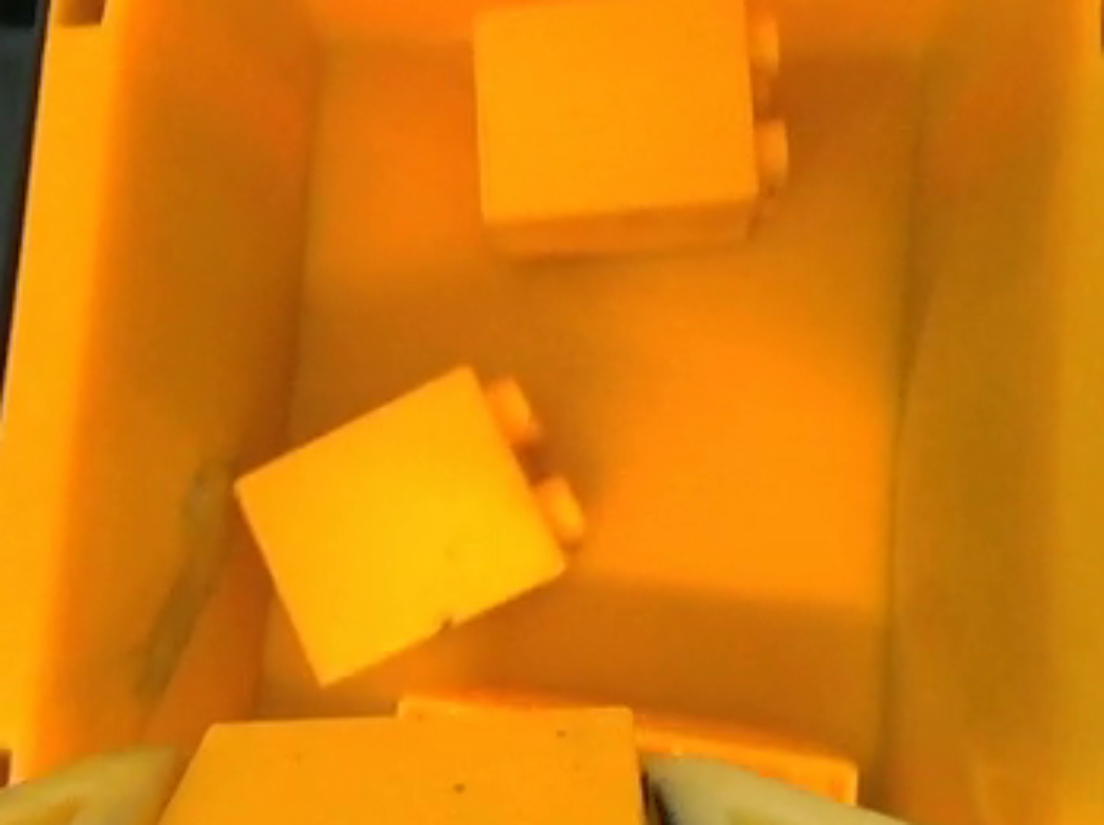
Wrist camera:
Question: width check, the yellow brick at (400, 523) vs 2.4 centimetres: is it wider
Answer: yes

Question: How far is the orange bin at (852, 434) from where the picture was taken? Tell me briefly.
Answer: Close to 19.1 centimetres.

